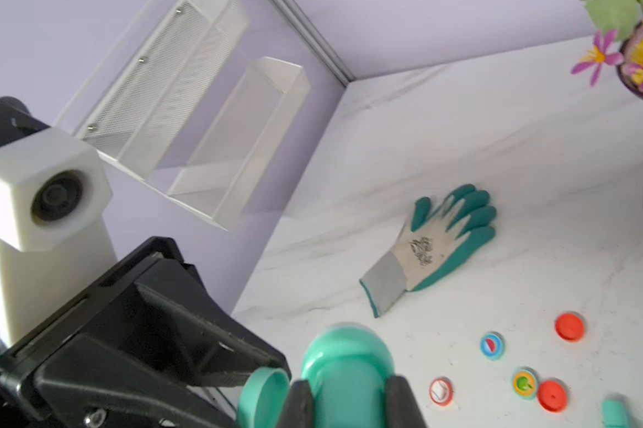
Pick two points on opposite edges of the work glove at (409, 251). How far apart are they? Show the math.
Actual size ≈ 22.4 cm
Opposite edges: (360, 283), (488, 201)
Apparent size = sqrt((488 - 360)^2 + (283 - 201)^2) = 152 px
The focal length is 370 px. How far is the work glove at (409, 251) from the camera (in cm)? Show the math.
Distance = focal length * actual size / apparent size = 370 * 22.4 / 152 = 54.5 cm
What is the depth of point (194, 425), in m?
0.134
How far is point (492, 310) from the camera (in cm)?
45.2
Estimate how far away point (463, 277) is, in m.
0.497
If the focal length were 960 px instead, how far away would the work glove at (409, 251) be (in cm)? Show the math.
Distance = focal length * actual size / apparent size = 960 * 22.4 / 152 = 141.5 cm
